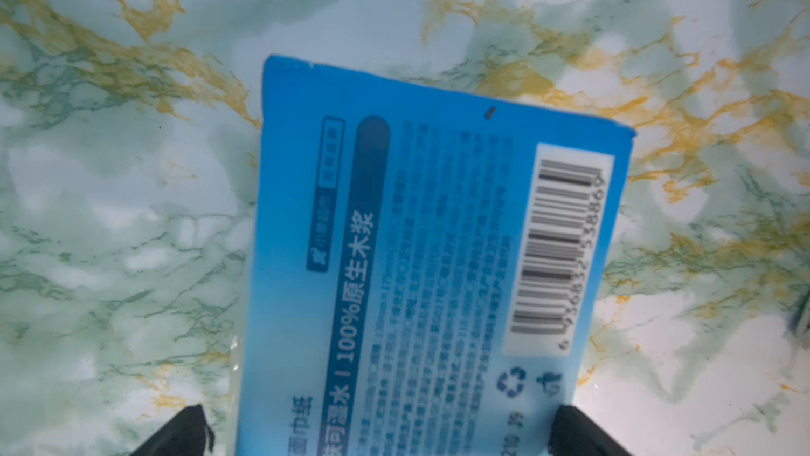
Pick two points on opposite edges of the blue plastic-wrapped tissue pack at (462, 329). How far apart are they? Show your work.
Actual size ≈ 7.8 cm
Edges: (248, 310), (584, 341)
Size in pixels = √((584 - 248)² + (341 - 310)²) = 337 px
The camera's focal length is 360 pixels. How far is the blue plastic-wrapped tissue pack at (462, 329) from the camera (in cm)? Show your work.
Distance from the camera = focal length · actual size / size in pixels = 360 · 7.8 / 337 = 8.3 cm
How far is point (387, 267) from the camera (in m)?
0.078
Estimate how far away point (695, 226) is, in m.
0.160
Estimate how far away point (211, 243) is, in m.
0.145
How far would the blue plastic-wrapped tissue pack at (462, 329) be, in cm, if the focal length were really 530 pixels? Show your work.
Distance from the camera = focal length · actual size / size in pixels = 530 · 7.8 / 337 = 12.3 cm
